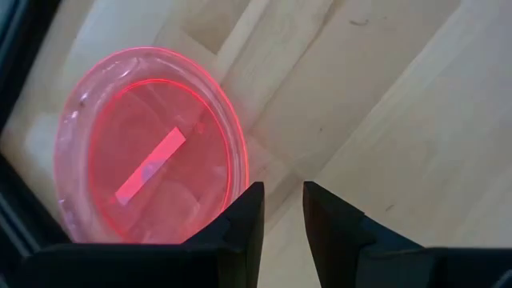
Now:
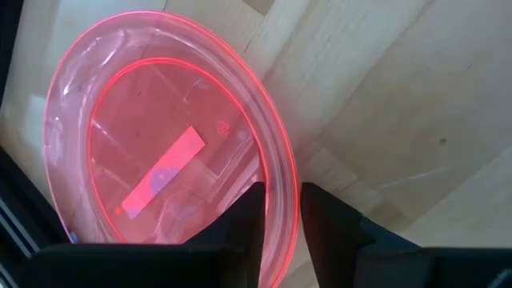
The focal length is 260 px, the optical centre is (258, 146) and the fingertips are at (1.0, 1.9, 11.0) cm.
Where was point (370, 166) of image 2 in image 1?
[281, 148]
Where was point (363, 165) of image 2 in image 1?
[277, 148]
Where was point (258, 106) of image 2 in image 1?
[222, 110]
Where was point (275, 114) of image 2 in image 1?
[233, 113]
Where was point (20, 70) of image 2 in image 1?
[32, 91]
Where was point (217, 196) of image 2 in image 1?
[192, 180]
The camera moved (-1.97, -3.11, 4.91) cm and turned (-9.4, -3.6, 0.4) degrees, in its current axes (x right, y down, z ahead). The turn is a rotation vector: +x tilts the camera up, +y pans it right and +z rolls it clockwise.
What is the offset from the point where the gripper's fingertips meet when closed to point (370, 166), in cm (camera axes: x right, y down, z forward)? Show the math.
In image 1: (281, 148)
Lens distortion: small
Without the rotation = (281, 148) rotated by (9.4, 3.6, -0.4) degrees = (298, 105)
Shift in x = 298 - 370 = -72 px
Pixels from centre = 298 - 258 = 40 px
Depth = (focal length * move right - pixels from centre * move ahead) / shift = (260 * (-1.97) - 40 * 4.91) / (-72) = (-512.2 - 196.4) / (-72) = -708.6 / (-72) = 9.8 cm
Right of the camera = (x - centre x) * depth / focal length = (370 - 258) * 9.8 / 260 = 4.2 cm
Down from the camera = (y - centre y) * depth / focal length = (166 - 146) * 9.8 / 260 = 0.8 cm
Offset = (right, down, depth) - fingertips = (4.2, 0.8, 9.8) - (1.0, 1.9, 11.0) = (3.2, -1.1, -1.2) cm
If I closed now, would that point be between the fingertips? maybe
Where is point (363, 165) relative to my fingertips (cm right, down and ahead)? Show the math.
In image 1: (277, 148)
Lens distortion: small
Without the rotation = (277, 148) rotated by (9.4, 3.6, -0.4) degrees = (294, 105)
Shift in x = 294 - 363 = -69 px
Pixels from centre = 294 - 258 = 36 px
Depth = (focal length * move right - pixels from centre * move ahead) / shift = (260 * (-1.97) - 36 * 4.91) / (-69) = (-512.2 - 176.76) / (-69) = -688.96 / (-69) = 10.0 cm
Right of the camera = (x - centre x) * depth / focal length = (363 - 258) * 10.0 / 260 = 4.0 cm
Down from the camera = (y - centre y) * depth / focal length = (165 - 146) * 10.0 / 260 = 0.7 cm
Offset = (right, down, depth) - fingertips = (4.0, 0.7, 10.0) - (1.0, 1.9, 11.0) = (3.0, -1.2, -1.0) cm
If I closed now, would that point be between the fingertips? maybe
